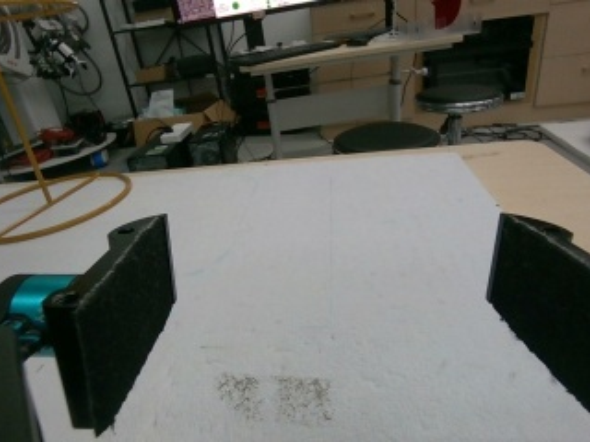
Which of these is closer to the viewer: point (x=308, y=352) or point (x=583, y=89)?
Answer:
point (x=308, y=352)
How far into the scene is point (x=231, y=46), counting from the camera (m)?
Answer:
2.99 meters
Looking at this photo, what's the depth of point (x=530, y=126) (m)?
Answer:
2.36 meters
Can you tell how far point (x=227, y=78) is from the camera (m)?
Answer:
2.81 meters
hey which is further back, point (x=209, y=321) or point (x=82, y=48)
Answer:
point (x=82, y=48)
